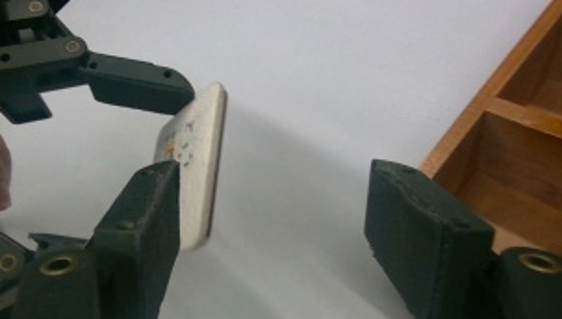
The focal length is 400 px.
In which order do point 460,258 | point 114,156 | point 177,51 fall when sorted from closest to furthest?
point 460,258 → point 114,156 → point 177,51

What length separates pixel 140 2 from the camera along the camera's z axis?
1.371ft

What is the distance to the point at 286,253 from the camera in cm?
21.9

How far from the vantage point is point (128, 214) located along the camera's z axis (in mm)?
74

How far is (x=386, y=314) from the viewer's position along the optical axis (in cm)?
18.8

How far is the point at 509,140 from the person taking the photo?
6.76 inches

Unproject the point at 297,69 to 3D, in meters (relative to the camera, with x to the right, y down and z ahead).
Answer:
(0.011, -0.063, 0.287)

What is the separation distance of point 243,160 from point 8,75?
0.15 metres

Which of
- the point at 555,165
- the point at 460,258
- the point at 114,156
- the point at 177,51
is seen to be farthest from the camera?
the point at 177,51

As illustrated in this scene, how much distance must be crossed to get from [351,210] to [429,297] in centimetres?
14.9

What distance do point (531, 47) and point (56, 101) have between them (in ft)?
1.25

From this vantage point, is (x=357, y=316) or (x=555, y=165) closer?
(x=555, y=165)

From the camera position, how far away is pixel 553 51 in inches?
7.89

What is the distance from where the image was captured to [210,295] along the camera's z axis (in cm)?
22.0

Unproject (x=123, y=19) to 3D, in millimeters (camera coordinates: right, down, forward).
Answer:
(-166, -148, 411)

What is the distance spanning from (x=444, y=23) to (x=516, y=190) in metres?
0.12

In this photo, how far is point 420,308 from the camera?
0.07 m

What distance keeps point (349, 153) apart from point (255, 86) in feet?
0.31

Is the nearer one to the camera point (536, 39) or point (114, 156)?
point (536, 39)

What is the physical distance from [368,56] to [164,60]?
178 mm

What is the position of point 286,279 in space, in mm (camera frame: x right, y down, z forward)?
(2, 63, 211)

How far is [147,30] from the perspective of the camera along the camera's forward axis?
38.3cm
